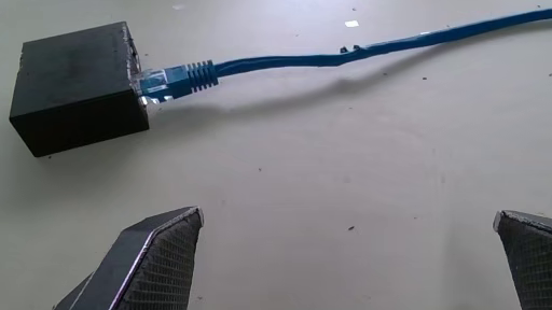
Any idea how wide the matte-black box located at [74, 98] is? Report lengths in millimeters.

Roughly 41 millimeters

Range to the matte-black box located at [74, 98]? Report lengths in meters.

Roughly 0.144 meters

